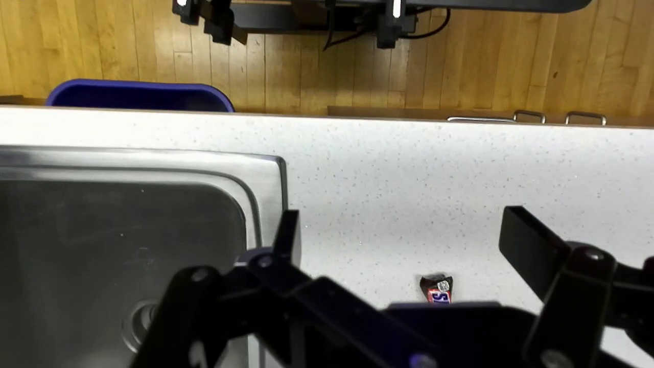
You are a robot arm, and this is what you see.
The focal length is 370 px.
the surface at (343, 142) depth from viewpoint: 0.407 m
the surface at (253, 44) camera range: 1.123 m
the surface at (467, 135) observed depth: 0.411 m
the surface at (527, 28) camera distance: 1.129 m
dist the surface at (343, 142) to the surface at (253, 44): 0.844 m
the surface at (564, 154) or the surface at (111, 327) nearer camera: the surface at (564, 154)
